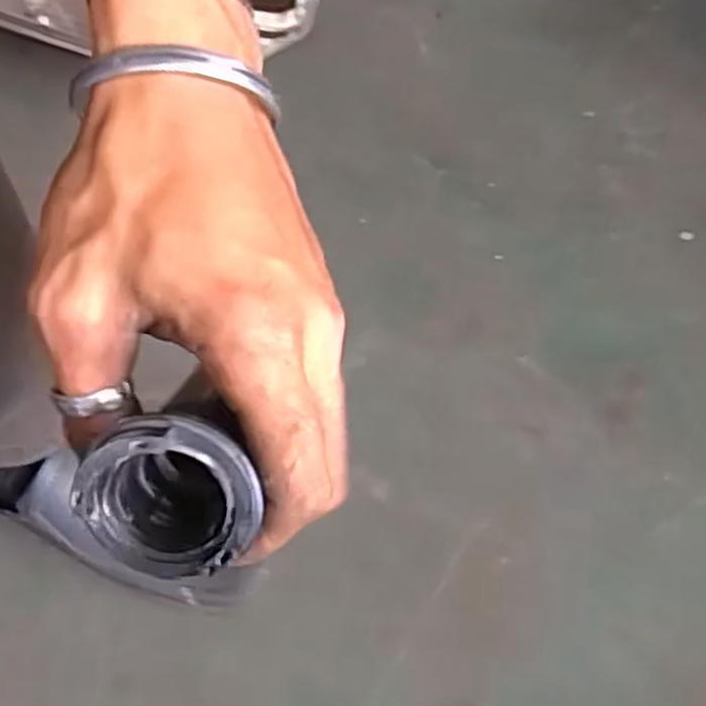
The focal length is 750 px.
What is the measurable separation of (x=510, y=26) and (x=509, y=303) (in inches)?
11.45

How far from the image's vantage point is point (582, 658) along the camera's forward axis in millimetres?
439

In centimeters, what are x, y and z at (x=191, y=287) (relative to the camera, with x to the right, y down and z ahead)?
(-3.8, -1.5, 18.2)

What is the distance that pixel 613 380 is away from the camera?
0.53 metres

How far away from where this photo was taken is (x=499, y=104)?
65.0cm

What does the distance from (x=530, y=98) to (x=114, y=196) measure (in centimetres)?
53.8

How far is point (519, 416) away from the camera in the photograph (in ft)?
1.68

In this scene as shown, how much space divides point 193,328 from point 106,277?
0.03 metres

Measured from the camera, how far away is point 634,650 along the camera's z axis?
43.8 cm

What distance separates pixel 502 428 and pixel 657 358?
0.13 meters

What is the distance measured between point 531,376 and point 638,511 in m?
0.12

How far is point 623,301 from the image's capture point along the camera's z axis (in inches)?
21.85

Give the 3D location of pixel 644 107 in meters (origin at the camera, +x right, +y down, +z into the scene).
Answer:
(0.246, -0.206, 0.641)

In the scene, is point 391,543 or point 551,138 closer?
point 391,543

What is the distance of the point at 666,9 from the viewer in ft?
2.31

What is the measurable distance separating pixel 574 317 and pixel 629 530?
0.16 m

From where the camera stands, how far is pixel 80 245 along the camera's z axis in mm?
188

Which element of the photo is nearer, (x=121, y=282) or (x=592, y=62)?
(x=121, y=282)

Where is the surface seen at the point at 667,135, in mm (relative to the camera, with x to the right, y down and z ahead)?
(257, -177, 618)

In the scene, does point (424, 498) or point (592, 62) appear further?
point (592, 62)

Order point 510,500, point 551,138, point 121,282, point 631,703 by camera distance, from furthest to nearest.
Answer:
1. point 551,138
2. point 510,500
3. point 631,703
4. point 121,282

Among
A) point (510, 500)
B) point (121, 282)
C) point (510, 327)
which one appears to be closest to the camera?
point (121, 282)

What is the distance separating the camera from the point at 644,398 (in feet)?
1.70
